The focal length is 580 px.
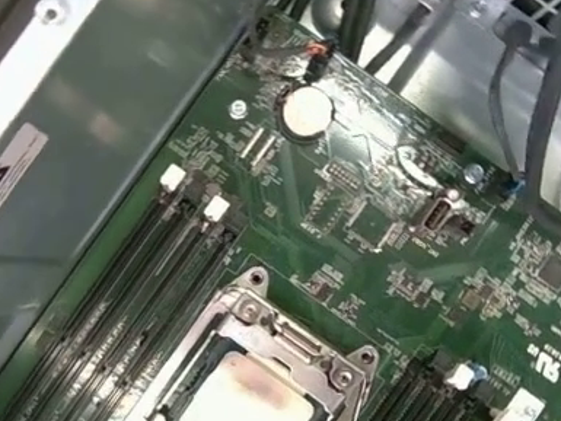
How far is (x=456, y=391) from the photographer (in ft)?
0.75

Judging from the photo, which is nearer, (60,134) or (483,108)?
(60,134)

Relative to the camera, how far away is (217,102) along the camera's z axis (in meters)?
0.24

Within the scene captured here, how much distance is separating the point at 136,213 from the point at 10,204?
0.10 metres

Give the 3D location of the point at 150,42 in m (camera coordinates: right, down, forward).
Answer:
(-0.035, -0.045, 0.156)

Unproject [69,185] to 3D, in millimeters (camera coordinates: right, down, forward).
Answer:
(-63, -8, 168)

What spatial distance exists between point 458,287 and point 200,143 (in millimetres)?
122

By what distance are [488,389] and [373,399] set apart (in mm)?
44

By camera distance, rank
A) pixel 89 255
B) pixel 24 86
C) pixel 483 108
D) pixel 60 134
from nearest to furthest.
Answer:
pixel 24 86
pixel 60 134
pixel 89 255
pixel 483 108

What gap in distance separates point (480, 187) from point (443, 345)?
6.7cm

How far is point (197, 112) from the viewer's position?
0.24m

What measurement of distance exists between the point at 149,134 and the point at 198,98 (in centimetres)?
3.3

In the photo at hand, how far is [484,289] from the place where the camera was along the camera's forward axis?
246 mm

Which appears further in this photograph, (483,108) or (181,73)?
(483,108)

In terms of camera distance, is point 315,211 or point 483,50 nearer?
point 315,211

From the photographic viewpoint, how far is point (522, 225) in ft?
0.82

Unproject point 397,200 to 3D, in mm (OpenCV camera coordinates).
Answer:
(47, -4, 246)

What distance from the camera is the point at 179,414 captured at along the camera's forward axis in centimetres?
22.2

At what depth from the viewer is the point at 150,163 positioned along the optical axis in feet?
0.77

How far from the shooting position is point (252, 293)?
0.23m

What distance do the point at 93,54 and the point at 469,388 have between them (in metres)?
0.18

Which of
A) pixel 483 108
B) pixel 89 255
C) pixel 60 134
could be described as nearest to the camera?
pixel 60 134

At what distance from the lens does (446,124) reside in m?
0.27
